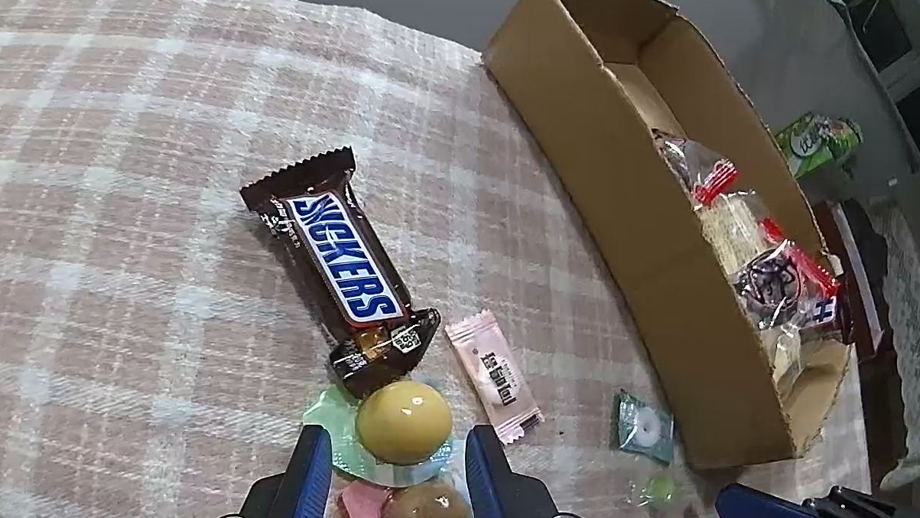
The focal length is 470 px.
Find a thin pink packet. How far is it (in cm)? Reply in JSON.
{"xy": [477, 338], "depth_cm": 17.2}
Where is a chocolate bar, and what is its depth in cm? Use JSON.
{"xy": [307, 203], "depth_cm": 15.1}
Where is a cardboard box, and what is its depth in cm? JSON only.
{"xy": [592, 62], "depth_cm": 16.3}
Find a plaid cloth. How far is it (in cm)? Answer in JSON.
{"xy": [56, 345], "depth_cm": 12.2}
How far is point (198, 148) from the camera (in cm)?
15.9
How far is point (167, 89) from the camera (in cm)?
16.0
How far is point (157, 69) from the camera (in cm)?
16.1
